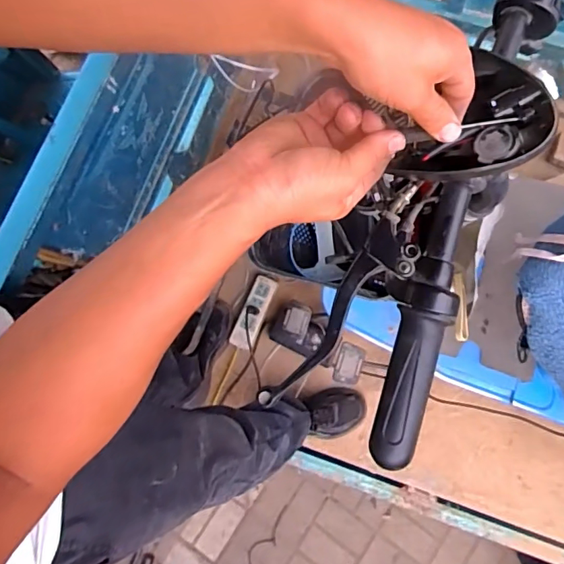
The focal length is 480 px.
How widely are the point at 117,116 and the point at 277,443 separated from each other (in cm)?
68.8

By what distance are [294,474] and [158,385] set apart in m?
0.97

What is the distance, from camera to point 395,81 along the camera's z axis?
26.6 centimetres

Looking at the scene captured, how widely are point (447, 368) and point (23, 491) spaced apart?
0.91 meters

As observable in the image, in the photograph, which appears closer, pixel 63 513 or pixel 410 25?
pixel 410 25

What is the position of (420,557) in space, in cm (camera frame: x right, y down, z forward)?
(47.4, 88.8, 173.0)

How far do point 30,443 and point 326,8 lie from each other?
0.30 metres

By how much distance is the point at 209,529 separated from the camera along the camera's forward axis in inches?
72.39

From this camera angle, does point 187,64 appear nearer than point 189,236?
No

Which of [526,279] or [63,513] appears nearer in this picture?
[63,513]

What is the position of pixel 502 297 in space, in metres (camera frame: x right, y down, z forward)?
(0.493, 0.033, 1.036)

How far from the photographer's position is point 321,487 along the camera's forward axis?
5.941ft

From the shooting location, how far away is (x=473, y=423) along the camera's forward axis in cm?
120.9

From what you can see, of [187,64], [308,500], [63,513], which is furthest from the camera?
[308,500]

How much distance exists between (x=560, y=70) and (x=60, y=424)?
124.9 cm

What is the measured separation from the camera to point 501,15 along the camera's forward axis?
0.37 m

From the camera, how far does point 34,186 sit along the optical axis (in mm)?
791

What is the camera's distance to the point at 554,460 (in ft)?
3.83

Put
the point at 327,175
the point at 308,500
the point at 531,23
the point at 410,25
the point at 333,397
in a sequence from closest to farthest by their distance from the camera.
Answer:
the point at 410,25 < the point at 327,175 < the point at 531,23 < the point at 333,397 < the point at 308,500

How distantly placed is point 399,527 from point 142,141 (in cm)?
149.6

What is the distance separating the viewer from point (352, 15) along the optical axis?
0.25 meters

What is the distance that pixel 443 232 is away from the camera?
36.2 cm

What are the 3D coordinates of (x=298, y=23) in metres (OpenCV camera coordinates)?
(0.008, -0.144, 0.248)
